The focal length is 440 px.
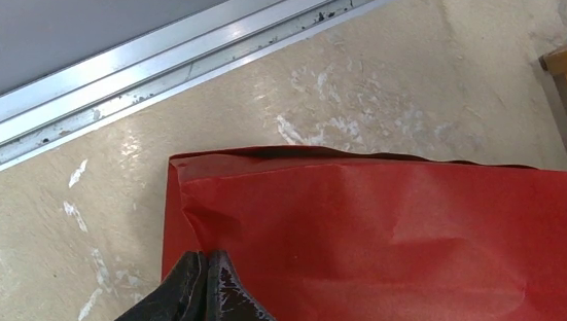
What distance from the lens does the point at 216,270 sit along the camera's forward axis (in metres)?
0.117

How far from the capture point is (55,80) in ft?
0.744

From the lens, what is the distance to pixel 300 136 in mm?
231

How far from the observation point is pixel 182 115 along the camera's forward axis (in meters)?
0.216

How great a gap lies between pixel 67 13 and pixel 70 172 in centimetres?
7.9

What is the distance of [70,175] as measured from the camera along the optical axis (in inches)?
7.91

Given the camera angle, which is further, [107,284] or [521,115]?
[521,115]

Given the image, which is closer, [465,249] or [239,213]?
[239,213]

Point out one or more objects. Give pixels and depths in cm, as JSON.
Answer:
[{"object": "red paper", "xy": [426, 264], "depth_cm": 19.6}]

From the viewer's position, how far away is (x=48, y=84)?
0.741 ft

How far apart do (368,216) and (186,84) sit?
12.0 centimetres

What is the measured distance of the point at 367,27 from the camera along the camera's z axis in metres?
0.243

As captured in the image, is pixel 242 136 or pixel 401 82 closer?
pixel 242 136

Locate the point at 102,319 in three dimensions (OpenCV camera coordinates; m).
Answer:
(-0.088, 0.077, 0.202)

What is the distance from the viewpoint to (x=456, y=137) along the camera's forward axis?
253mm

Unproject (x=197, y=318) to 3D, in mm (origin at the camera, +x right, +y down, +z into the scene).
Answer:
(-17, 31, 85)

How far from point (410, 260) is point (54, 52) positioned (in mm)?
203

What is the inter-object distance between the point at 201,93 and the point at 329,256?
0.101m
